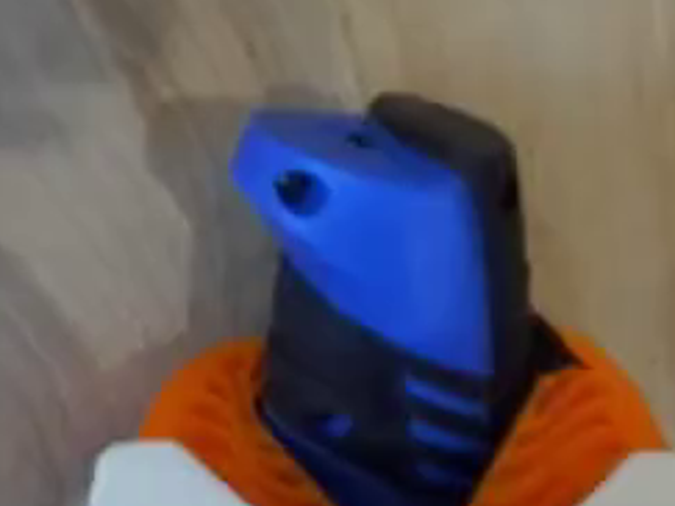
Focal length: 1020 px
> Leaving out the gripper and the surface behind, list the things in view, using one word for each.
Tool
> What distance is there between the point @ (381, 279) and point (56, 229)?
6.3 cm
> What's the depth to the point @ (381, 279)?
17.3 cm
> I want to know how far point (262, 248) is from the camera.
22.6 cm
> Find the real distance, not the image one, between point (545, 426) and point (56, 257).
9.5 cm
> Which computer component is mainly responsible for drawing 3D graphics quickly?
The graphics card (GPU)
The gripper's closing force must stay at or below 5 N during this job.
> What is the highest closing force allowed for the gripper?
5 N
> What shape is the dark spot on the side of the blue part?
Round
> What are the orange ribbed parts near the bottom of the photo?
They are part of the gripper's fingers.
